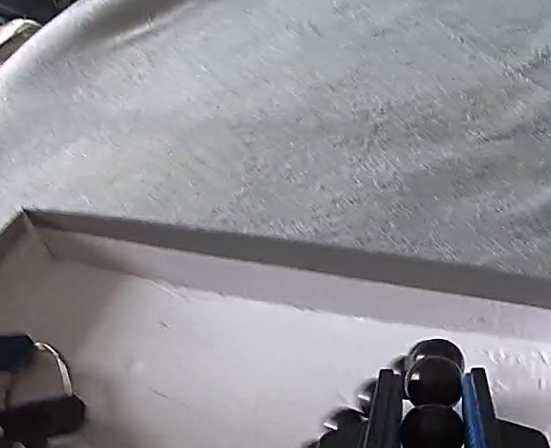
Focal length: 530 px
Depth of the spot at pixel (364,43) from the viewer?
41.7 cm
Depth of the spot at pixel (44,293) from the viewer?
26.7 cm
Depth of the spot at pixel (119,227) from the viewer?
24.1 cm
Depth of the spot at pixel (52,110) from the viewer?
44.5 cm
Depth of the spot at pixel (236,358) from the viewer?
20.9 cm
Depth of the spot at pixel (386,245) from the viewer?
24.5 cm
